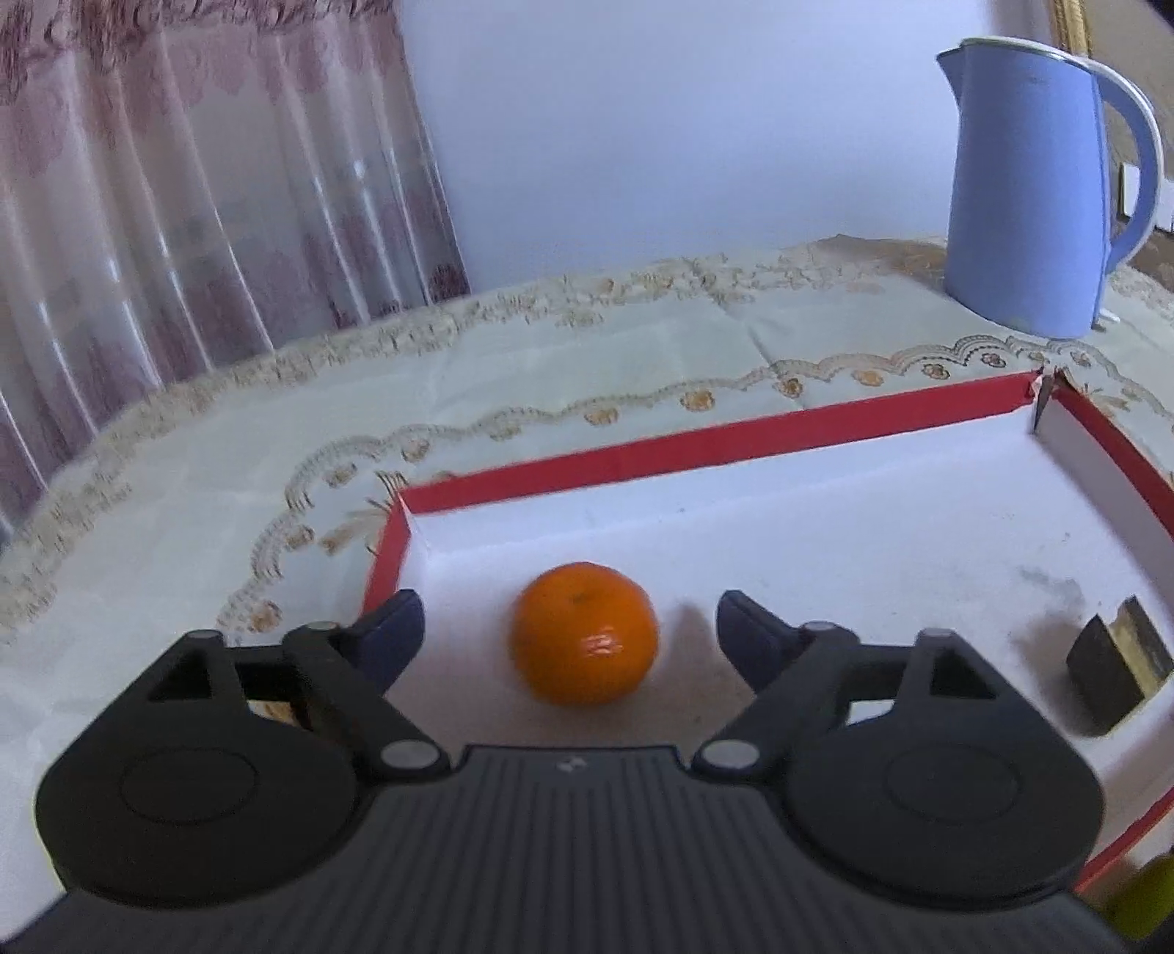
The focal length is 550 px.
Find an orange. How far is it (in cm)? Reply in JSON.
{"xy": [585, 624], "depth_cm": 14.7}
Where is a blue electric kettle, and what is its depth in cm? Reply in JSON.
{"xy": [1004, 269], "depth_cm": 29.9}
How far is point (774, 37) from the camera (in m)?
0.680
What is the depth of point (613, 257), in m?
1.072
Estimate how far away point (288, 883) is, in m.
0.036
